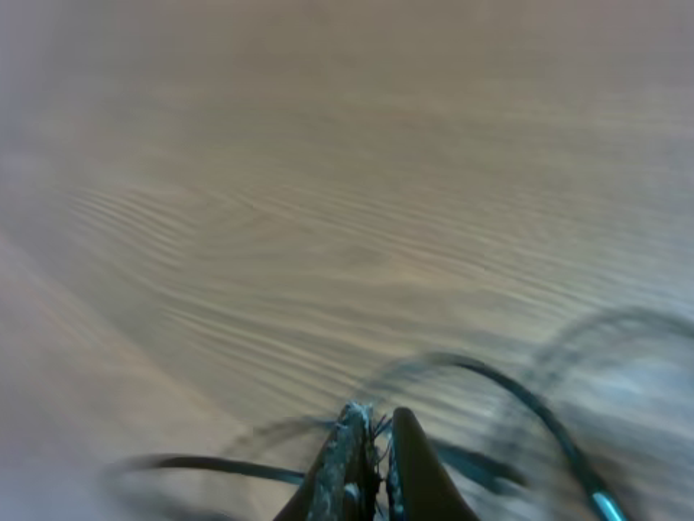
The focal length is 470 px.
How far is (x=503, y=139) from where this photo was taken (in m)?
0.251

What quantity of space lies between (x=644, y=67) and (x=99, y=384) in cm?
40.0

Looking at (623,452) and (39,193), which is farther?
(39,193)

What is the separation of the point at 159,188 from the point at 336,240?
0.675ft

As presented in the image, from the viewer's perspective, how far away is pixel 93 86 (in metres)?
0.583

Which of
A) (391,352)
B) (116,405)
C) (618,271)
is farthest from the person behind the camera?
(116,405)

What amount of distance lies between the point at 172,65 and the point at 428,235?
377 millimetres

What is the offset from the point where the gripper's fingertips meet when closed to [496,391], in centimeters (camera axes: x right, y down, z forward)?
(5.8, 2.4, 10.8)

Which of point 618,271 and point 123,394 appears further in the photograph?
point 123,394

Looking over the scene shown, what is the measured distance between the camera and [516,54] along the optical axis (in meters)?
0.268

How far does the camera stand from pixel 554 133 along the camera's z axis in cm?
23.6

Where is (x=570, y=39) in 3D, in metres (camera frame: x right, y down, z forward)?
(0.126, -0.124, 0.252)

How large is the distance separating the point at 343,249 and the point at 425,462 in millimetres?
216

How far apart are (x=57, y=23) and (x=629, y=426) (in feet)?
2.791

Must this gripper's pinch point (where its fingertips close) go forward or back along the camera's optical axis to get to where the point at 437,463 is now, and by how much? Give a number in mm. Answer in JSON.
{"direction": "back", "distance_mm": 26}

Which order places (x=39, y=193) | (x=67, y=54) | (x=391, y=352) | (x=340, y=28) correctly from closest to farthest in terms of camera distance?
(x=391, y=352) < (x=340, y=28) < (x=39, y=193) < (x=67, y=54)

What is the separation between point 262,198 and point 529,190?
0.186 meters

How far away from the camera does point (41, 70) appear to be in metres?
0.706

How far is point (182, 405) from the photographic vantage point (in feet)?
0.989

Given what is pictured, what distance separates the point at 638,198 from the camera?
20.1 centimetres

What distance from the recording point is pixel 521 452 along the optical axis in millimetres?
189

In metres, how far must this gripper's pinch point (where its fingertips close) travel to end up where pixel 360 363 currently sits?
0.152

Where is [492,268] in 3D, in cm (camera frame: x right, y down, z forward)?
(7.2, 0.4, 22.6)

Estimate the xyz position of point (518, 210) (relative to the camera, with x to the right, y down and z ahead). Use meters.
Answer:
(0.087, -0.025, 0.231)

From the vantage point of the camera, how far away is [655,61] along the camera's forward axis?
220 millimetres

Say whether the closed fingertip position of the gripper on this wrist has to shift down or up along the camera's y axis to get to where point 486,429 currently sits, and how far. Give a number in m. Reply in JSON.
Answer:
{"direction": "down", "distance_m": 0.039}

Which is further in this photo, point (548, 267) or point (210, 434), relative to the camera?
point (210, 434)
